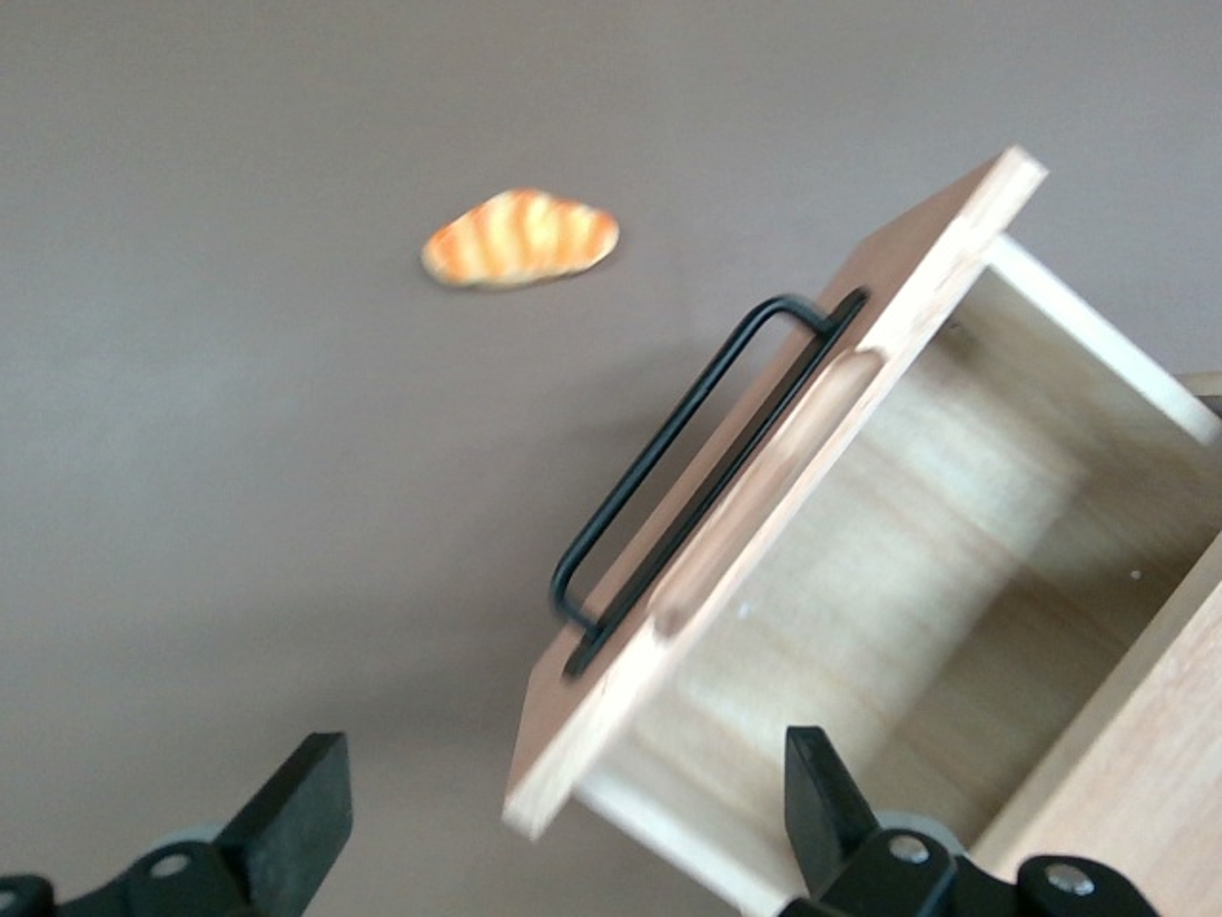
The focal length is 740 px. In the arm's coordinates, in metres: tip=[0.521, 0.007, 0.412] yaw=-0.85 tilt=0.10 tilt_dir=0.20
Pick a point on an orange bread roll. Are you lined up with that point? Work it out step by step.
Orange bread roll: pixel (524, 237)
Going straight down, the gripper lands at: (568, 567)
Gap right in the image: about -0.032 m
Gap up in the image: about 0.184 m
Image right, in the arm's axes = (cos(yaw), sin(yaw)) = (cos(-0.85), sin(-0.85)) = (0.660, -0.751)
Image up, in the arm's axes = (-sin(yaw), cos(yaw)) = (0.751, 0.660)
Move = gap right * image right + gap up * image up = -0.032 * (0.660, -0.751) + 0.184 * (0.751, 0.660) = (0.117, 0.145) m
Goal = tip + move = (0.521, 0.007) + (0.117, 0.145) = (0.638, 0.152) m
Distance to move = sqrt(0.117^2 + 0.145^2) = 0.186 m
Lined up (within 0.02 m)? 0.186 >= 0.02, so no
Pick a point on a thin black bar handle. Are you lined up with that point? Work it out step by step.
Thin black bar handle: pixel (825, 325)
Going straight down, the gripper lands at: (568, 567)
Gap right in the image: about 0.099 m
Gap up in the image: about 0.096 m
Image right, in the arm's axes = (cos(yaw), sin(yaw)) = (cos(-0.85), sin(-0.85)) = (0.660, -0.751)
Image up, in the arm's axes = (-sin(yaw), cos(yaw)) = (0.751, 0.660)
Move = gap right * image right + gap up * image up = 0.099 * (0.660, -0.751) + 0.096 * (0.751, 0.660) = (0.137, -0.011) m
Goal = tip + move = (0.521, 0.007) + (0.137, -0.011) = (0.658, -0.004) m
Distance to move = sqrt(0.137^2 + (-0.011)^2) = 0.137 m
Lined up (within 0.02 m)? 0.137 >= 0.02, so no
